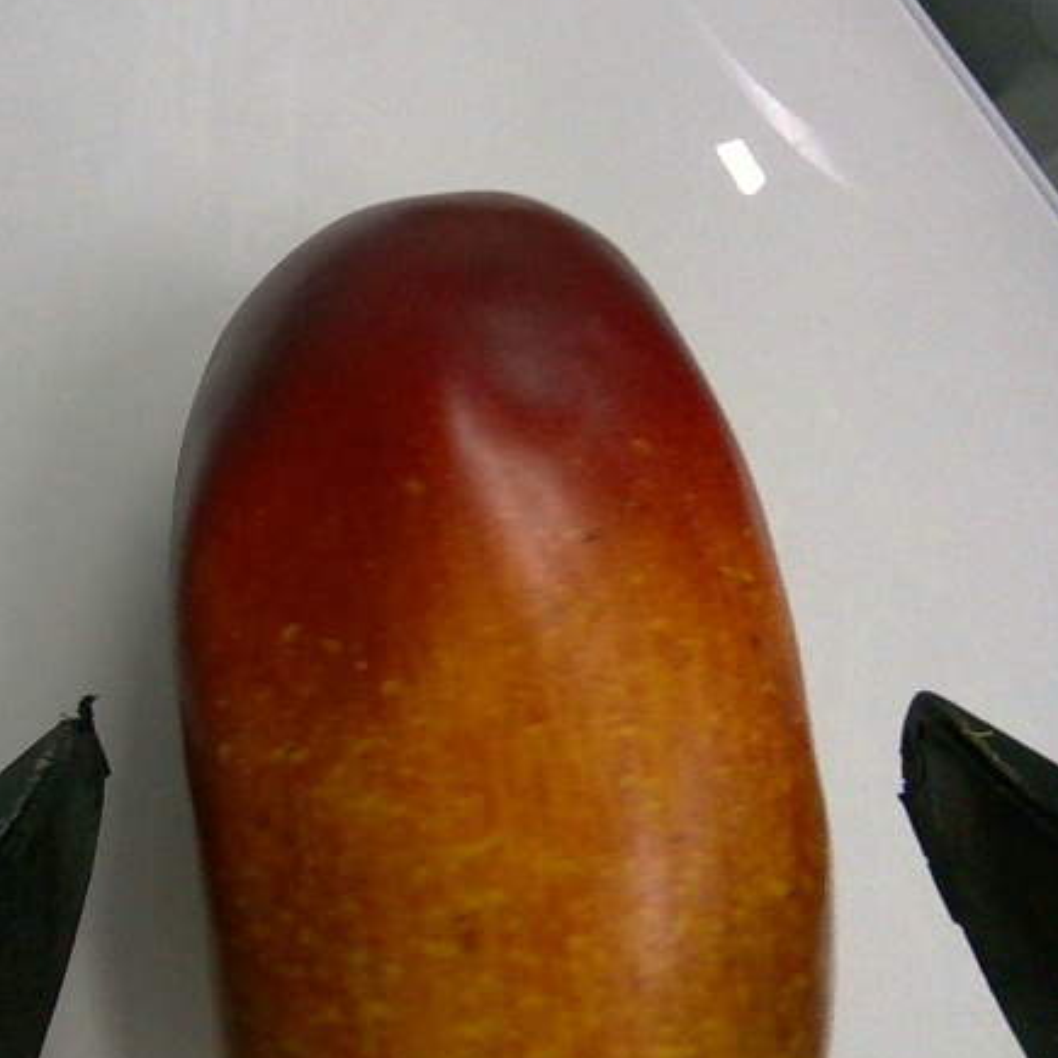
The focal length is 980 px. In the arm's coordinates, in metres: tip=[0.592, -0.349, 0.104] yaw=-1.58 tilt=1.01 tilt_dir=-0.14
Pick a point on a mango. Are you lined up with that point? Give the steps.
Mango: pixel (509, 682)
Spot straight below the gripper: (497, 727)
Error right in the image ≈ -0.008 m
Error up in the image ≈ -0.004 m
Image right, in the arm's axes = (cos(yaw), sin(yaw)) = (cos(-1.58), sin(-1.58)) = (-0.009, -1.000)
Image up, in the arm's axes = (-sin(yaw), cos(yaw)) = (1.000, -0.009)
Move = error right × image right + error up × image up = -0.008 × (-0.009, -1.000) + (-0.004) × (1.000, -0.009) = (-0.004, 0.008) m
Goal = tip + move = (0.592, -0.349) + (-0.004, 0.008) = (0.588, -0.341) m
Distance to move = √((-0.004)² + 0.008²) = 0.009 m
Lined up (within 0.02 m)? 0.009 < 0.02, so yes
